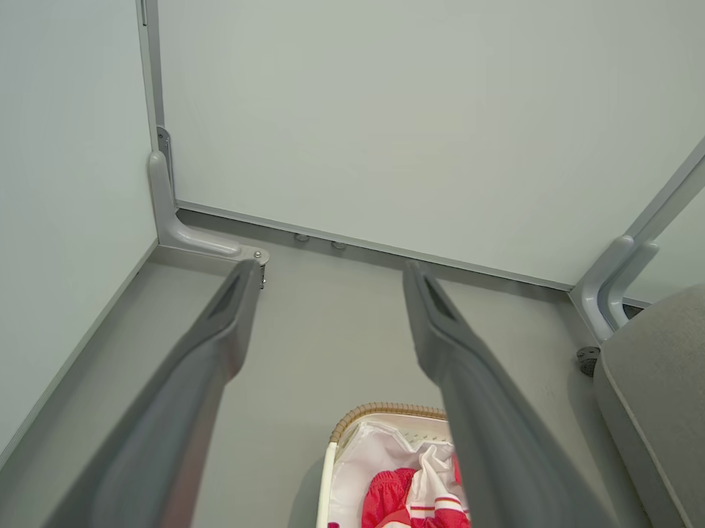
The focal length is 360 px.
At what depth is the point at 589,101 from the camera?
602 mm

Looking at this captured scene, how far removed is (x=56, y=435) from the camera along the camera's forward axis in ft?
1.465

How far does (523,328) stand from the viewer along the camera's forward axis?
83.7 centimetres

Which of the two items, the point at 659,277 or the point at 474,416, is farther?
the point at 659,277

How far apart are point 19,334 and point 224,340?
0.422m

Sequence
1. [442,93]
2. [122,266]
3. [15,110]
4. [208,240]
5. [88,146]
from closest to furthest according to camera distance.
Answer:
1. [15,110]
2. [88,146]
3. [122,266]
4. [442,93]
5. [208,240]

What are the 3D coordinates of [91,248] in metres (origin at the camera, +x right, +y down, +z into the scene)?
(-0.343, -0.021, 0.440)

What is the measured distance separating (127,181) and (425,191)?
1.711 ft

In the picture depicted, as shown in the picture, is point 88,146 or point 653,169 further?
point 653,169

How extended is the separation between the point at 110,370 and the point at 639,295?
1126 millimetres

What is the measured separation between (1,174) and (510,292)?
96.0 centimetres

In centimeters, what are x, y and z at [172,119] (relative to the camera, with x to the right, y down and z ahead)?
(-32.7, -26.7, 61.9)

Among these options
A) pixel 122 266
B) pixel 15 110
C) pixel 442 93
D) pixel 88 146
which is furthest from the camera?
pixel 442 93

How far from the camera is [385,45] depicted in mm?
545

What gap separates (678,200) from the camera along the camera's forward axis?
726 mm

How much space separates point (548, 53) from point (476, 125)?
0.143 m

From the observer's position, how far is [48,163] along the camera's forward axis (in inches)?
12.95

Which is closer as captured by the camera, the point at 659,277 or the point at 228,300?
the point at 228,300

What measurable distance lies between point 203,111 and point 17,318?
1.442 feet

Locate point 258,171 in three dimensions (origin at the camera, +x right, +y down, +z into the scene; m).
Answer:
(-0.184, -0.184, 0.688)

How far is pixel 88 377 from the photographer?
1.678ft

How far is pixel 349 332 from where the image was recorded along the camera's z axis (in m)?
0.702

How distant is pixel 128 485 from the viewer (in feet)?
0.166
